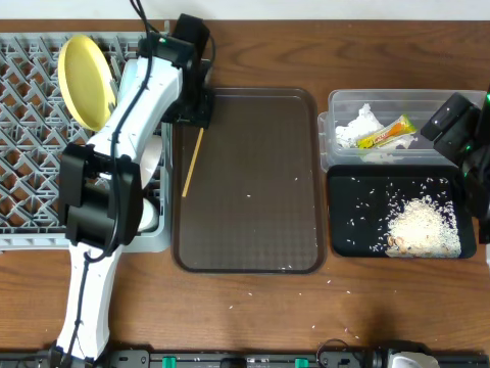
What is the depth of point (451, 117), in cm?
59.2
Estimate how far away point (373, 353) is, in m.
0.708
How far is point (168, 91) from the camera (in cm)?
63.6
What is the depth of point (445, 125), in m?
0.599
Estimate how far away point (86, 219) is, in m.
0.577
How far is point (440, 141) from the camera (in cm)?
58.9
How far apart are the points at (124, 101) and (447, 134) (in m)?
0.411
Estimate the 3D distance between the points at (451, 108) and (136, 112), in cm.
39.9
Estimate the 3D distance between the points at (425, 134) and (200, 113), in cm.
36.9
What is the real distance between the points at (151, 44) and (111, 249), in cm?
29.3
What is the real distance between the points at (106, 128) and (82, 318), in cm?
26.8
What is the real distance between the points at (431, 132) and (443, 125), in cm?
1.9
